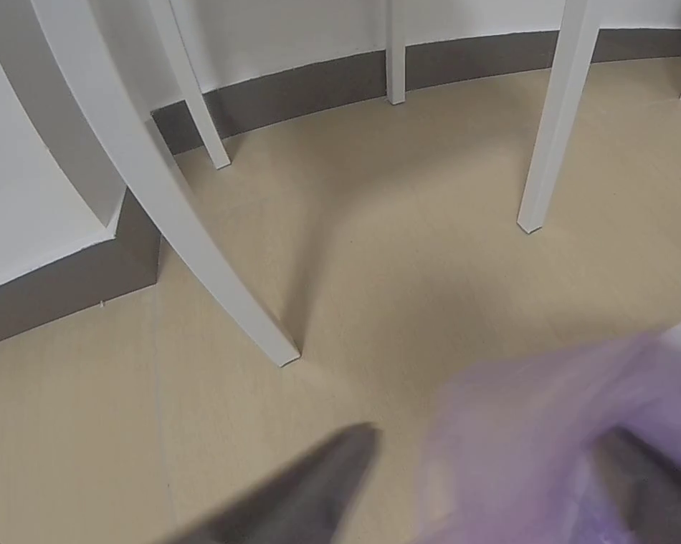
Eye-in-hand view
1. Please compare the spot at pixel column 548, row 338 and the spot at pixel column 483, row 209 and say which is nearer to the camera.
the spot at pixel column 548, row 338
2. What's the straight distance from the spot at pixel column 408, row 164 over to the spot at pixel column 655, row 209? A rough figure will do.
15 in
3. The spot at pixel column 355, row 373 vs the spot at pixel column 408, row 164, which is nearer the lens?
the spot at pixel column 355, row 373
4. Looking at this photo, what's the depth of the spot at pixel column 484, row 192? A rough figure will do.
19 in
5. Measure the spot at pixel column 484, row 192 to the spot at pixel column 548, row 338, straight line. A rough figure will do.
9 in
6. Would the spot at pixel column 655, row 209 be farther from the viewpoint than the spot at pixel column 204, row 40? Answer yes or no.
no
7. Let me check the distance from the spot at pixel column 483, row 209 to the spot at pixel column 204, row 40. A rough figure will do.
20 in
